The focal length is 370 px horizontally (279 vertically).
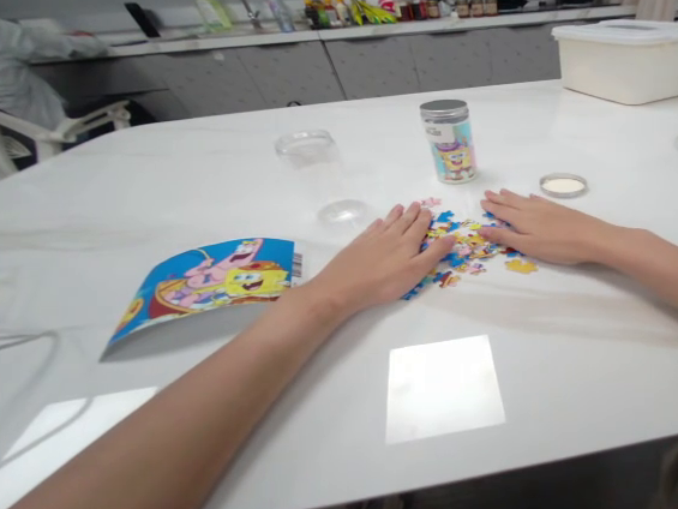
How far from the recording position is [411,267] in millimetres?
311

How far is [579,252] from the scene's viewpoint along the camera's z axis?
0.832ft

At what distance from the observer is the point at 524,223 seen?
0.303 m

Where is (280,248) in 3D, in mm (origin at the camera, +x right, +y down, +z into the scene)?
(-49, -10, 406)

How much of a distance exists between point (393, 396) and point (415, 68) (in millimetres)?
2331

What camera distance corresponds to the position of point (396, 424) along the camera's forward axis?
2093mm

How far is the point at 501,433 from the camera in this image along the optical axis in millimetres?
2019

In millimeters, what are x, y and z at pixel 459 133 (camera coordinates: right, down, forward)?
(121, -174, 378)

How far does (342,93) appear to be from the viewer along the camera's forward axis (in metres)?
2.015

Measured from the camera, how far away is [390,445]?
2.039 metres

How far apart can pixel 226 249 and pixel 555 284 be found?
292 millimetres

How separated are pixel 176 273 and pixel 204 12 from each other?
2550 mm

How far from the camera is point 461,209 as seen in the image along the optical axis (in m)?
0.393

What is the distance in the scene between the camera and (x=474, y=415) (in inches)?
81.12

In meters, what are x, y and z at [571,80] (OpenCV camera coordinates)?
(0.449, -0.473, 0.605)
